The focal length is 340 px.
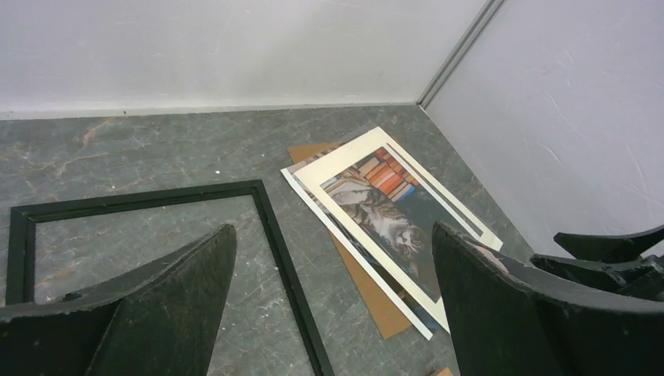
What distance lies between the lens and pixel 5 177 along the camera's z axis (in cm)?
45.9

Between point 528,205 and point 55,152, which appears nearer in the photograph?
point 55,152

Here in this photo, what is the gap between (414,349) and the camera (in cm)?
53.3

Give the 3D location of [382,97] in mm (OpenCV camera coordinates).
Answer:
(123, -251, 926)

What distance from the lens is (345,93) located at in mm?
853

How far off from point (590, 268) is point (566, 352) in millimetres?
398

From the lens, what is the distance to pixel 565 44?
0.707 metres

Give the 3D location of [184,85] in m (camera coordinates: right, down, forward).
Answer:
(-0.288, -0.195, 0.634)

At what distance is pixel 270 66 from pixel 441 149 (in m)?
0.488

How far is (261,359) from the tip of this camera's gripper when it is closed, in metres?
0.373

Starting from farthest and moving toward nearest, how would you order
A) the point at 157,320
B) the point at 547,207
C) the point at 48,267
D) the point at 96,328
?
the point at 547,207
the point at 48,267
the point at 157,320
the point at 96,328

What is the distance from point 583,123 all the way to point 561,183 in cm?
13.8

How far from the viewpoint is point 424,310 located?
581mm

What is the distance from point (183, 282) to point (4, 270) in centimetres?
46.6

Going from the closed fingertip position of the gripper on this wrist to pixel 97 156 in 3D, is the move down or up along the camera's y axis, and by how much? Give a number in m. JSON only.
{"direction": "up", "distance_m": 0.070}

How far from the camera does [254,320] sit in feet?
1.542

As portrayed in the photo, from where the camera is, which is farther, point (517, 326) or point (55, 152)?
point (55, 152)

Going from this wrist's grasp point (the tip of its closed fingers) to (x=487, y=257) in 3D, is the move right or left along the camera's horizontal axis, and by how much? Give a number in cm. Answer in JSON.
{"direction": "right", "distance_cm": 4.7}

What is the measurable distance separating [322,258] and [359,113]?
0.427 metres

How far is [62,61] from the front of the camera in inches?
19.94

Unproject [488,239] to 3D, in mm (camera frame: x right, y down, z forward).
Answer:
(341, 113, 760)

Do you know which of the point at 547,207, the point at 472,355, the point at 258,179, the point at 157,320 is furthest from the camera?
the point at 547,207

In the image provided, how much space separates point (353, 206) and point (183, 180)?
308 mm

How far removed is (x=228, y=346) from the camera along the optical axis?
0.438m

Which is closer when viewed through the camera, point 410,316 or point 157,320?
point 157,320

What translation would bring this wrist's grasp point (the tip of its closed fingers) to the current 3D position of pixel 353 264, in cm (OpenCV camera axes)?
(3.0, 11.1, 43.6)

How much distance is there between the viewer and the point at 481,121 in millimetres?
892
